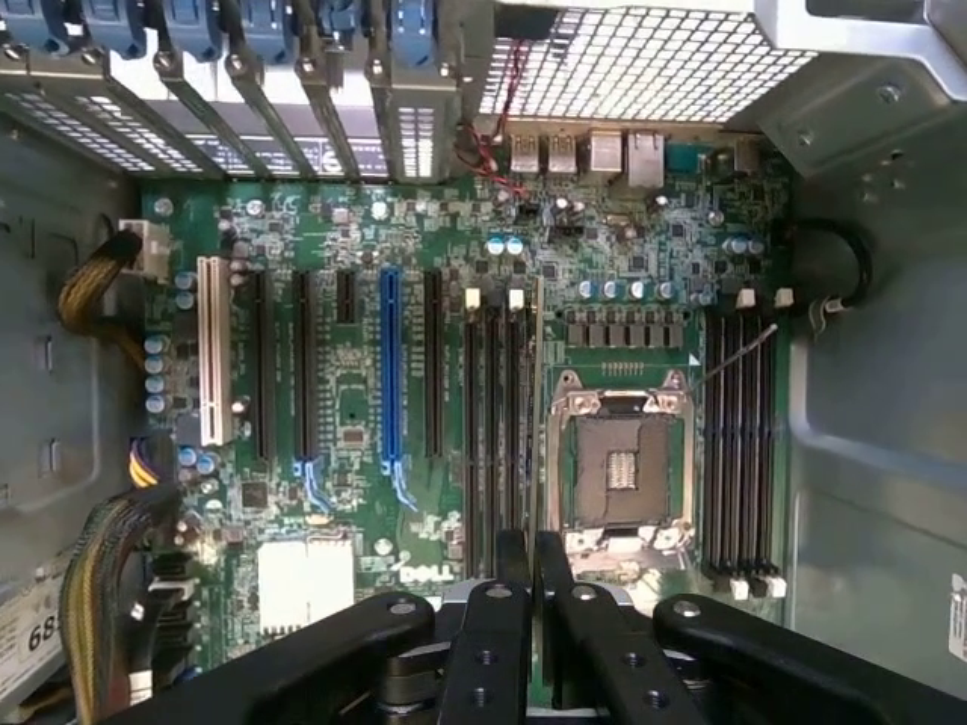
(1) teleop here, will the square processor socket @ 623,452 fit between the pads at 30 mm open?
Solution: No.
